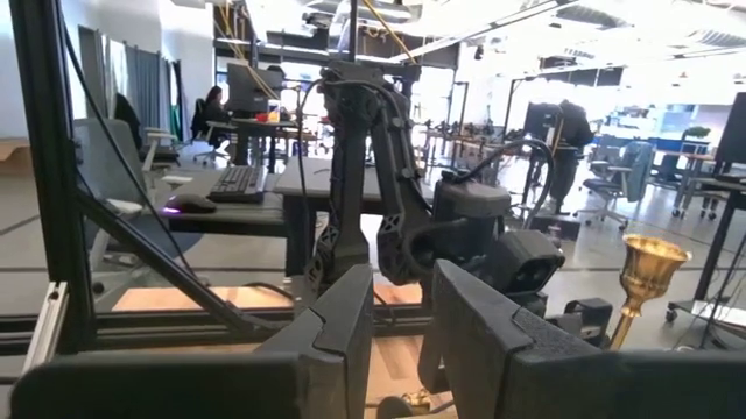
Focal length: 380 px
the gold cup seen at <656, 256> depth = 209 millimeters
the gold cup seen at <656, 256> horizontal offset from tool tip = right by 150 millimeters
